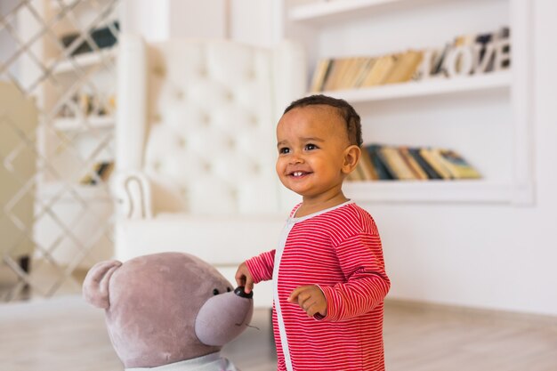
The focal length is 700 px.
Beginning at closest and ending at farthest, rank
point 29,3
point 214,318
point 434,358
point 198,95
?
point 214,318 < point 434,358 < point 198,95 < point 29,3

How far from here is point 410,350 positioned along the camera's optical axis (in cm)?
223

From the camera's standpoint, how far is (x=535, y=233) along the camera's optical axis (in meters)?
2.85

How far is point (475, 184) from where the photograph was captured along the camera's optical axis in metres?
3.01

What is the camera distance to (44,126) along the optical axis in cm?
397

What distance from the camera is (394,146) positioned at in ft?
11.5

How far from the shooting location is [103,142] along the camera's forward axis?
390cm

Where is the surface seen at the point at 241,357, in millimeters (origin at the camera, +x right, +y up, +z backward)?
(-110, -513, -2098)

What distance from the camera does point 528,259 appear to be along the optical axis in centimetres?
288

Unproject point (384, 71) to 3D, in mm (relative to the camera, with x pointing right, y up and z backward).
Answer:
(508, 544, -3355)

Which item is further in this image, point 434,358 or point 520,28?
point 520,28

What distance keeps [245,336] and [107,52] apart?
2137mm

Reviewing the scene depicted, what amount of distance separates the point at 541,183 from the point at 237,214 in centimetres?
124

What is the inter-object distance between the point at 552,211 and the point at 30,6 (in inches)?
107

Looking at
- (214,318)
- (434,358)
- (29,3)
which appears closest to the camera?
(214,318)

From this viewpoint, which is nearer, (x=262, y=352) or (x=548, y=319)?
(x=262, y=352)

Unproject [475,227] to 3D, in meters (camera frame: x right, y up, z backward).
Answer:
(0.86, -0.18, -3.05)

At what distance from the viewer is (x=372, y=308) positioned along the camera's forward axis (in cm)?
109

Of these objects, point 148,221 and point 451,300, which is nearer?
point 148,221

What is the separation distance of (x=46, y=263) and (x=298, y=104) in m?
3.47

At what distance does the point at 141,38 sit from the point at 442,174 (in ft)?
4.77

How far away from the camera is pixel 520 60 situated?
2.87 m

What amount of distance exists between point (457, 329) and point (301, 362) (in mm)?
1642
